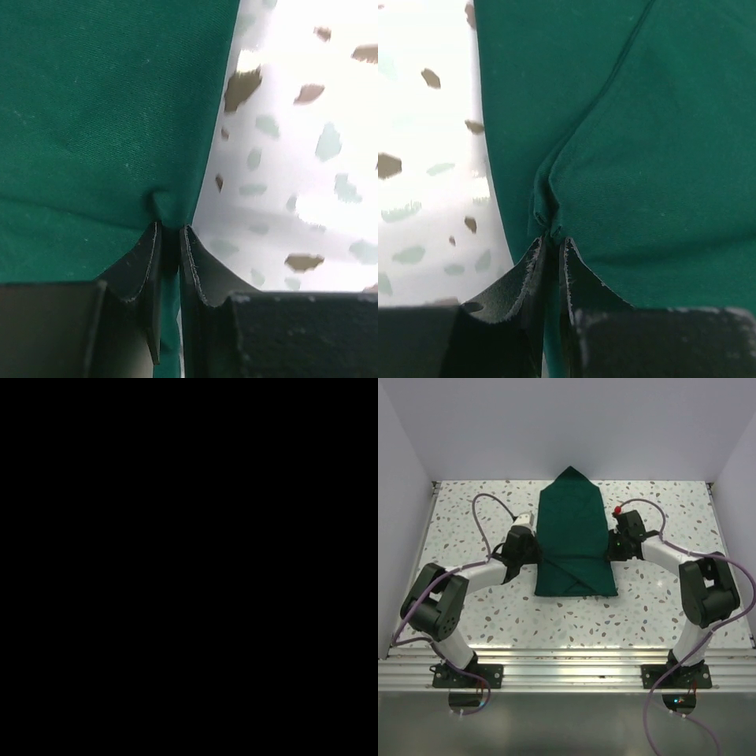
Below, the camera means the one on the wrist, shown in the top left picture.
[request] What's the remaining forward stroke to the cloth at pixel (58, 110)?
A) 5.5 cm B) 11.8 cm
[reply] A) 5.5 cm
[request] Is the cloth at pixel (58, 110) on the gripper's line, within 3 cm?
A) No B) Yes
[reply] A) No
